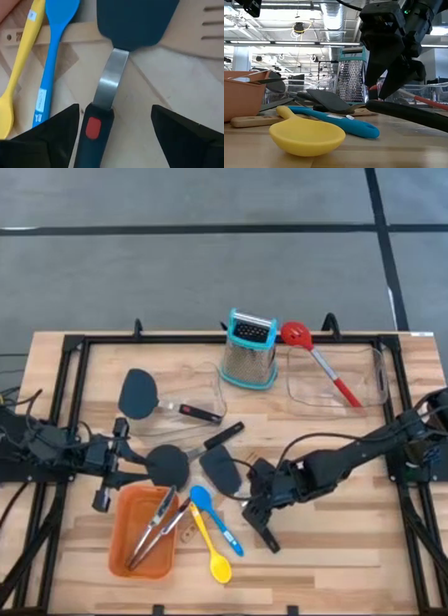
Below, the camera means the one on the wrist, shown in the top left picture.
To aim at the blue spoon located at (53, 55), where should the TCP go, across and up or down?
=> Left: 0.065 m, up: 0.026 m.
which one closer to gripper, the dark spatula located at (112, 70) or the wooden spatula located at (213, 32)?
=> The dark spatula.
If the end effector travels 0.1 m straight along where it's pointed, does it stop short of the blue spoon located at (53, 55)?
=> No.
